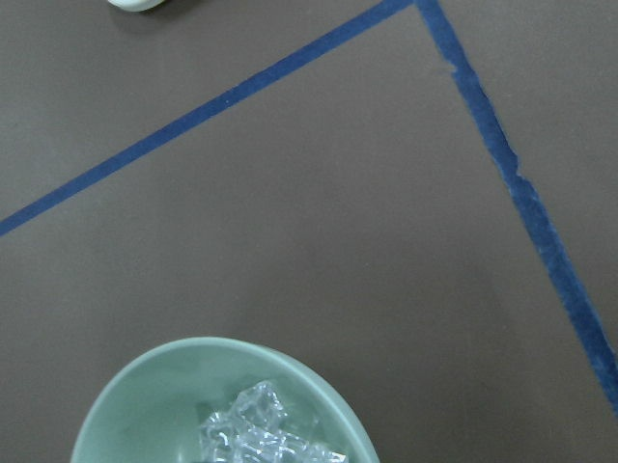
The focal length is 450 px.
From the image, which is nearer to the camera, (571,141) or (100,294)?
(571,141)

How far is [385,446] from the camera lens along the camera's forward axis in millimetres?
199

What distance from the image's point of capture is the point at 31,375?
10.78 inches

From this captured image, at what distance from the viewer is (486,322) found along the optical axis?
191mm

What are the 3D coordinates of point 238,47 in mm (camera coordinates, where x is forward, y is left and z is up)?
(252, 40, 103)

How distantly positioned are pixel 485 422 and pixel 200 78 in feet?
0.749

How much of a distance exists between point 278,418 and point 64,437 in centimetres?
14.4

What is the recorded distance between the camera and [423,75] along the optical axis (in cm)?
21.4

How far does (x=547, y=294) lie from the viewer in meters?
0.185

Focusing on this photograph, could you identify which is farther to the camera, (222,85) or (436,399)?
(222,85)

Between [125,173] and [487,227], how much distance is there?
20.5cm

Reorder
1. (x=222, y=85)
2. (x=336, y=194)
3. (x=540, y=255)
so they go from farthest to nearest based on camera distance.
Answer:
(x=222, y=85) > (x=336, y=194) > (x=540, y=255)

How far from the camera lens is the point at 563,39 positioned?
0.195 m

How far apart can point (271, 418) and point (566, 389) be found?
12.5cm

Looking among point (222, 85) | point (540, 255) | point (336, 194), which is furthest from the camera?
point (222, 85)

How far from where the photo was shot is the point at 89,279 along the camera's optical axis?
268mm

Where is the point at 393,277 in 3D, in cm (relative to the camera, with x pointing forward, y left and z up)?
(20.7, -3.9, -2.2)

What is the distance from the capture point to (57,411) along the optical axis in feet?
0.864

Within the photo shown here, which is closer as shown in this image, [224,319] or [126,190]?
[224,319]

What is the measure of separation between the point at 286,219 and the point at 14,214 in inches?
7.75

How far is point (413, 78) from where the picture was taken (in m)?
0.215

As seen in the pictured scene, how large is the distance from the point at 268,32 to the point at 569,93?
0.504 ft

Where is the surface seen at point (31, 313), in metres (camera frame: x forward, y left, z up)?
(0.280, 0.175, -0.053)
